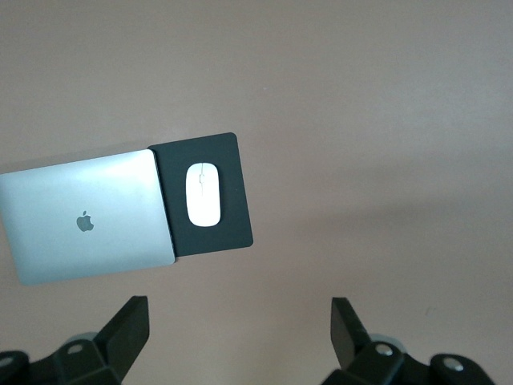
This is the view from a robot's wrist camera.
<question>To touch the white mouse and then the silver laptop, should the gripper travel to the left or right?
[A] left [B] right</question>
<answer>[A] left</answer>
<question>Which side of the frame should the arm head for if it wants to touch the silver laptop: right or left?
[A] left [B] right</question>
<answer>[A] left</answer>
